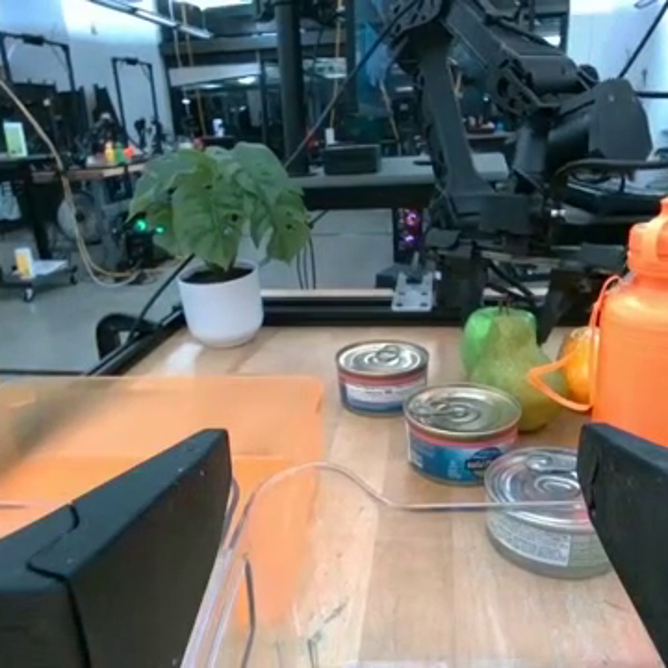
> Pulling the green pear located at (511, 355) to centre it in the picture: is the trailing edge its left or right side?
right
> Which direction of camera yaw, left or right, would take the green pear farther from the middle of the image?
left
